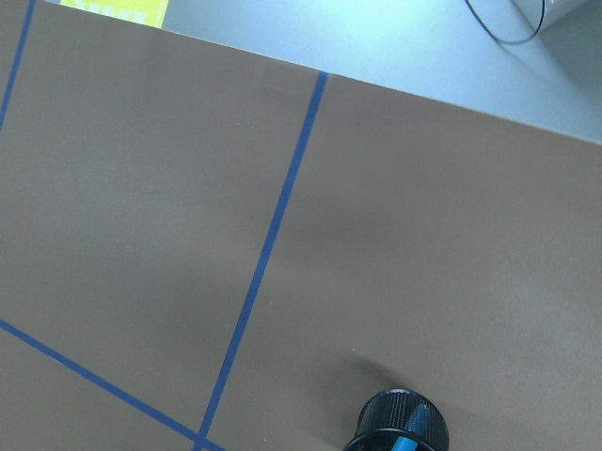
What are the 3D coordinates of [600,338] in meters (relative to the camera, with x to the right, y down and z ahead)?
(0.263, 0.101, 0.379)

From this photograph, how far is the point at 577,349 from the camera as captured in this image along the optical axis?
1.259 ft

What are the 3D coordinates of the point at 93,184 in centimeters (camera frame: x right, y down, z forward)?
(-25.0, -4.7, 52.3)

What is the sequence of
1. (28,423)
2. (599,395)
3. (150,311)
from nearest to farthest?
(599,395), (150,311), (28,423)

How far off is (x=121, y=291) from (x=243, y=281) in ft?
0.50

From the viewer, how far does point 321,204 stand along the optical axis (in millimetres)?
450

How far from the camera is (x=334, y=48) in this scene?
1127 millimetres

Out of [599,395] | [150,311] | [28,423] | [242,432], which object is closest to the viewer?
[599,395]

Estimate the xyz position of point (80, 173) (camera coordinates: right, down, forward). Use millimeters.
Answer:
(-269, -62, 528)

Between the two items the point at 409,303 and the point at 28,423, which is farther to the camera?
the point at 28,423

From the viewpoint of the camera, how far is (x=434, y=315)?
0.42m

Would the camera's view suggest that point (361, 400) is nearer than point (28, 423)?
Yes

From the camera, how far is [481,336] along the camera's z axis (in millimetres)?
404

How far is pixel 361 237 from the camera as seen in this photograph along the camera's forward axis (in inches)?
17.22

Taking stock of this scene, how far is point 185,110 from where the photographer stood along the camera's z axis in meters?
0.50

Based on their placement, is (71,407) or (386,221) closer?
(386,221)

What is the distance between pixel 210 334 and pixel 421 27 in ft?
3.08

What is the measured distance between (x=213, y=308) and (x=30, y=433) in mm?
289

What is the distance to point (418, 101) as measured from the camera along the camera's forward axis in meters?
0.43

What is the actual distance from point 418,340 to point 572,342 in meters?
0.13

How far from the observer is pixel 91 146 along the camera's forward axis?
52.7cm

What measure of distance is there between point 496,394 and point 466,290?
0.319ft

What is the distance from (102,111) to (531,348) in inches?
20.90
